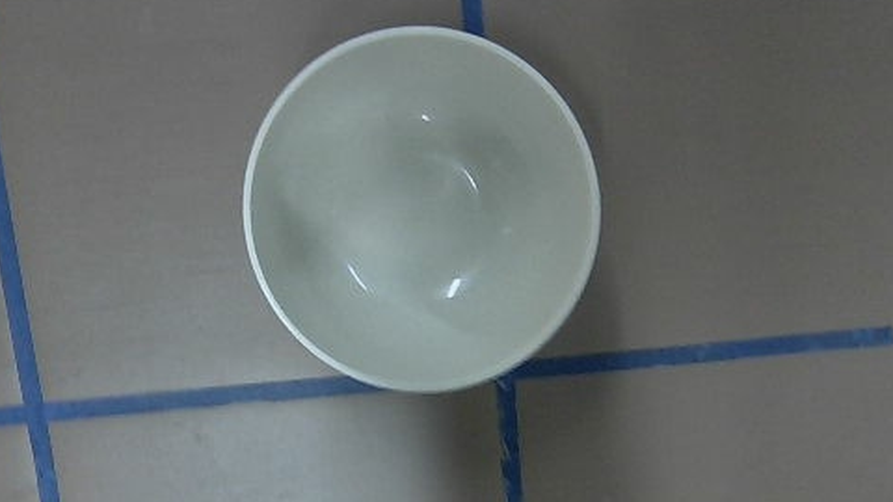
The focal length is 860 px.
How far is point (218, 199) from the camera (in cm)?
42.4
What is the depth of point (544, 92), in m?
0.36
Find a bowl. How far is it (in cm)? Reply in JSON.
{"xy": [425, 190], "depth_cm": 42.9}
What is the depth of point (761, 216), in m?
0.43
